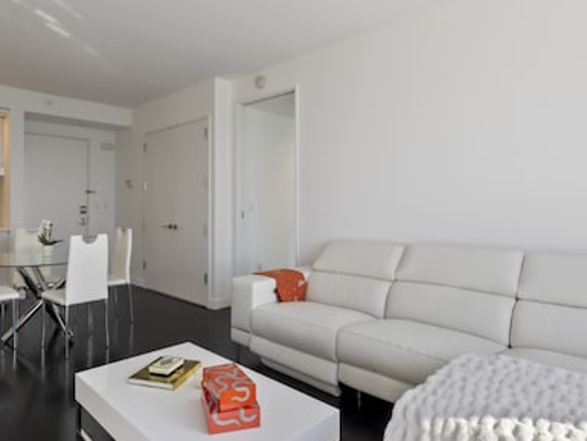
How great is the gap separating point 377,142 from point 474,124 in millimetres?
774

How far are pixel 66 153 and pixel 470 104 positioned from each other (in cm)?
549

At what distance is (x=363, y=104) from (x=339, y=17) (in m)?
0.73

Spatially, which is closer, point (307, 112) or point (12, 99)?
point (307, 112)

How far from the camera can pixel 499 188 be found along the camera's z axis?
2.85 meters

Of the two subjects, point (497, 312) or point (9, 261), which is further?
point (9, 261)

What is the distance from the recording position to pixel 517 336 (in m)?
2.32

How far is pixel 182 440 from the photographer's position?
1460 mm

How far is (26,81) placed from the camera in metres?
4.55

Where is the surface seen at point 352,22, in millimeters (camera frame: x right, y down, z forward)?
(470, -1600, 3275)

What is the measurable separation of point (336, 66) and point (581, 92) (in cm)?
189

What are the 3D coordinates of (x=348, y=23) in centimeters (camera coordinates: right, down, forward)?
(44, -160, 330)

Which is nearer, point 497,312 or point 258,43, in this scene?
point 497,312

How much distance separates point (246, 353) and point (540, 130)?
2.58 m

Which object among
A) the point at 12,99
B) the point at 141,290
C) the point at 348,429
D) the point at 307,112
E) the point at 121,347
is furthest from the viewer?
the point at 141,290

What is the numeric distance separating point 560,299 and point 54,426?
2.75 m

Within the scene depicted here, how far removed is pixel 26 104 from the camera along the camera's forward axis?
4898 millimetres

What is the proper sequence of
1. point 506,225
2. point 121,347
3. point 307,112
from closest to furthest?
point 506,225 → point 121,347 → point 307,112

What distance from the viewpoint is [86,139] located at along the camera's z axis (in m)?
6.08

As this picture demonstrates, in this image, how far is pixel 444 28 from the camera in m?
3.04

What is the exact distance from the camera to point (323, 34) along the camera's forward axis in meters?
3.48

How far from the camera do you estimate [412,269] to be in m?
2.91

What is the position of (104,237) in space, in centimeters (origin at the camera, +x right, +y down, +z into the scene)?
(-157, 13, 333)
